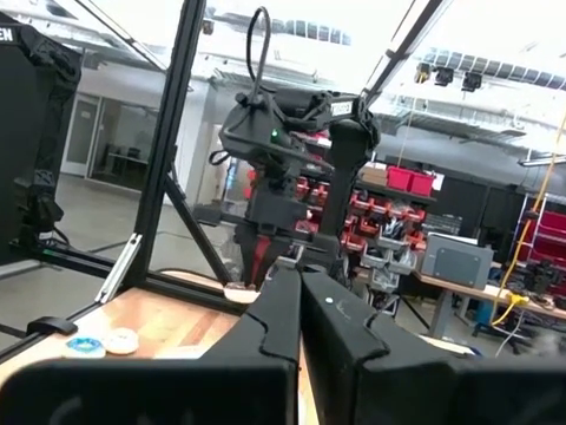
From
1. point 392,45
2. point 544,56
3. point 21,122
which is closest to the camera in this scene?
point 21,122

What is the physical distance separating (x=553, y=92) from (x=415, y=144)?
1.35m

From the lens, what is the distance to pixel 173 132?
0.71m

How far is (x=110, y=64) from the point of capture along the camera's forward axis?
439.9 cm

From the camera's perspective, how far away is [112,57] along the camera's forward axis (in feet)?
14.56

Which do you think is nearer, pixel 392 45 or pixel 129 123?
pixel 392 45

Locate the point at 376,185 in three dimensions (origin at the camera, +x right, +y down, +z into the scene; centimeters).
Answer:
(52.0, -14.8, 217.3)

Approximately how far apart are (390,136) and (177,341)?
412.4cm

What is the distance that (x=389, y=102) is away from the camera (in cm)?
417.6

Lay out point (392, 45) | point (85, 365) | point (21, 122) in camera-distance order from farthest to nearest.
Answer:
point (392, 45) → point (21, 122) → point (85, 365)

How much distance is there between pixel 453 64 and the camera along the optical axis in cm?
363.4

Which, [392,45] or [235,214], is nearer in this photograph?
[235,214]

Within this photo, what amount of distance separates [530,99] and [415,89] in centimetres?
114.8

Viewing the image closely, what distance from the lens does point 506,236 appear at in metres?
3.61

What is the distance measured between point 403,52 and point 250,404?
10.688ft

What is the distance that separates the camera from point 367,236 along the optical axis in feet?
7.16

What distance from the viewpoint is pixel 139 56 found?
4.37 m

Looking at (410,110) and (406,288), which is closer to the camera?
(406,288)

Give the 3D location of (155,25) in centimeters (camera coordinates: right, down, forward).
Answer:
(-136.8, -199.1, 398.3)

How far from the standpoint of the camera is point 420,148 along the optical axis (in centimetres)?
435.8

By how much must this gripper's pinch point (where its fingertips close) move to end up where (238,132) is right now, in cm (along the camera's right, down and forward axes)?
(-5.2, -10.4, 29.8)

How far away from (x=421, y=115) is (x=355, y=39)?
1.11 meters

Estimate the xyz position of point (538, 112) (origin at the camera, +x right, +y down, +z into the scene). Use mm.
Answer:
(2608, -1021, 4043)

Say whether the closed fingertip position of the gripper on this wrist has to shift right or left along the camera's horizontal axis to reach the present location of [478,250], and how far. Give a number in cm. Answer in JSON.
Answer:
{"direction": "right", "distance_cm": 105.0}

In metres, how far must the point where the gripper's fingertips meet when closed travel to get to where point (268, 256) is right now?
0.35

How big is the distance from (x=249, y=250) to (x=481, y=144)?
4508 mm

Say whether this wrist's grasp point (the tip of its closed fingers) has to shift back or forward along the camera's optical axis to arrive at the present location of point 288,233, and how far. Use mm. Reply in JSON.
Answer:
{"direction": "forward", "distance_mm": 351}
